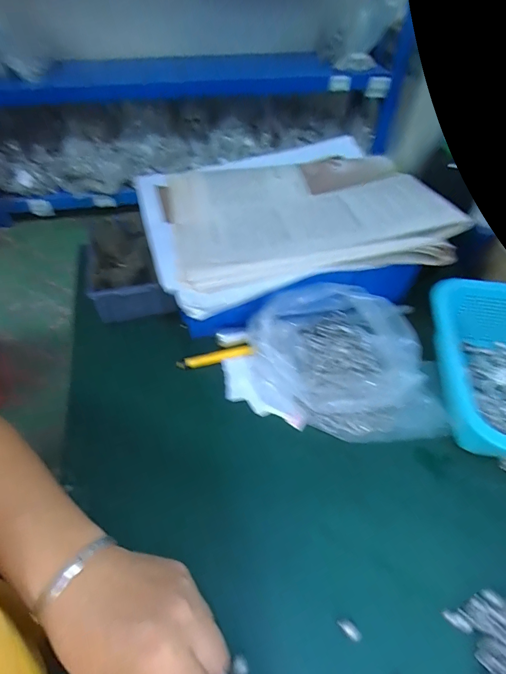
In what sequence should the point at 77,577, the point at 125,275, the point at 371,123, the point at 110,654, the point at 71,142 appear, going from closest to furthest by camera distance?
the point at 110,654 < the point at 77,577 < the point at 125,275 < the point at 371,123 < the point at 71,142

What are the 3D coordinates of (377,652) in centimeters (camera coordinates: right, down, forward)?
(8.6, 21.7, 25.3)

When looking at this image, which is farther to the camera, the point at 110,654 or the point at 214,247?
the point at 214,247

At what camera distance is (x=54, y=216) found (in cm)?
203.9

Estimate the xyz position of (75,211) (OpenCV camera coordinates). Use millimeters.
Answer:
(-909, -642, 1886)

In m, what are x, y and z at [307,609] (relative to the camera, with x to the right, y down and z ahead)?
(0.040, 0.203, 0.274)

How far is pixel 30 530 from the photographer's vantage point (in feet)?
0.759

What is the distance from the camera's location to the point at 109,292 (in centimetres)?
39.5

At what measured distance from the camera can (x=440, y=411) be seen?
14.04 inches

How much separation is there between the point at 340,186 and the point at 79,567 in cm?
42.4

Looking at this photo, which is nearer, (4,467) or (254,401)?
(4,467)

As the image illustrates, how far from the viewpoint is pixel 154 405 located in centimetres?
37.6

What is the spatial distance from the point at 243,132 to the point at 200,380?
1.703 metres

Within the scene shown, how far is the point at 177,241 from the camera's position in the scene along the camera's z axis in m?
0.381

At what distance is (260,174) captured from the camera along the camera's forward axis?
442mm

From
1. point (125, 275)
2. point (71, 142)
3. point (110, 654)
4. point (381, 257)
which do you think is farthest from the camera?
point (71, 142)

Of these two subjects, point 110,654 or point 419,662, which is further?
point 419,662

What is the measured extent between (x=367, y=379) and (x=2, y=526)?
1.008 feet

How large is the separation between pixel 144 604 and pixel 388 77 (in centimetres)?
172.0

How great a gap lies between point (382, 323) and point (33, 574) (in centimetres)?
36.3

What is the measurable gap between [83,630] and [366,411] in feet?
0.878

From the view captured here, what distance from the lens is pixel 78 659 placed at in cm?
19.6

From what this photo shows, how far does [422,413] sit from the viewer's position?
35.4 centimetres
